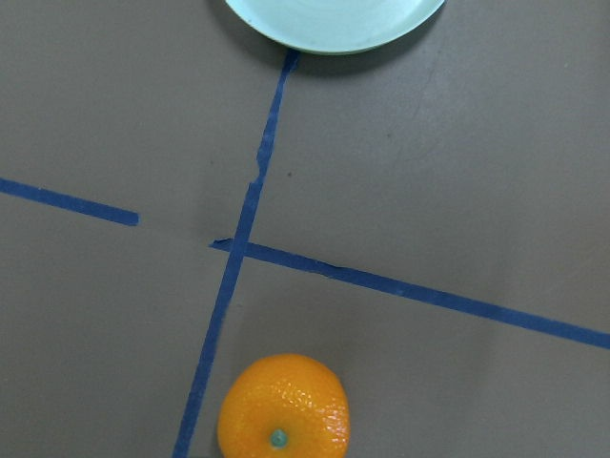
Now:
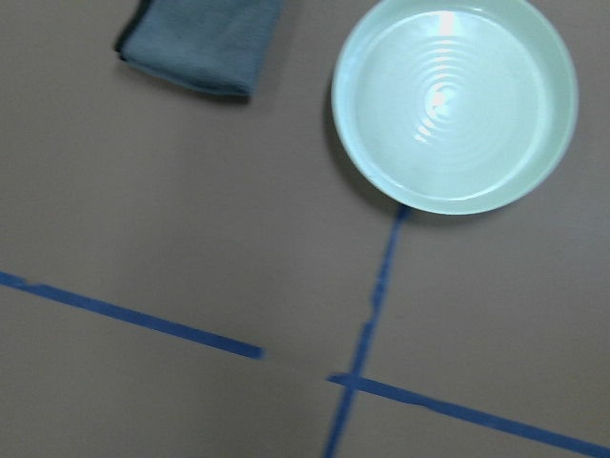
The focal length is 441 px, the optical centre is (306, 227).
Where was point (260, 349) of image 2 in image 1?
[136, 215]
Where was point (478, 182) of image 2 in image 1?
[369, 23]
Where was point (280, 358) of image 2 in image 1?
[159, 226]
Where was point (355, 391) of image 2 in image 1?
[244, 258]
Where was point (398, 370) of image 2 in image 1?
[290, 232]
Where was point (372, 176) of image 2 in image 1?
[248, 21]
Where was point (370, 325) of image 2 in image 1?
[256, 185]
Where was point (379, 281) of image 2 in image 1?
[266, 137]
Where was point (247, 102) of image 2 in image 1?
out of view
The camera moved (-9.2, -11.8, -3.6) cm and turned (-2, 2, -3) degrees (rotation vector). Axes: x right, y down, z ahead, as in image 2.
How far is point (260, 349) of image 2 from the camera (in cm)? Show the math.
Match in image 1: (136, 215)
Lens distortion: small
Corrected for the turn = (136, 215) rotated by (2, -2, 3) degrees = (119, 190)
Parallax in y = 190 - 349 = -159 px
Pixels from centre = 190 - 227 = -37 px
Depth = (focal length × move down - pixels from centre × move ahead) / parallax = (441 × (-11.8) - (-37) × (-3.6)) / (-159) = (-5203.8 - 133.2) / (-159) = -5337 / (-159) = 33.6 cm
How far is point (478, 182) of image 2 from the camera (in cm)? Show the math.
Match in image 1: (369, 23)
Lens distortion: small
Corrected for the turn = (369, 23) rotated by (2, -2, 3) degrees = (365, 8)
Parallax in y = 8 - 182 = -174 px
Pixels from centre = 8 - 227 = -219 px
Depth = (focal length × move down - pixels from centre × move ahead) / parallax = (441 × (-11.8) - (-219) × (-3.6)) / (-174) = (-5203.8 - 788.4) / (-174) = -5992.2 / (-174) = 34.4 cm
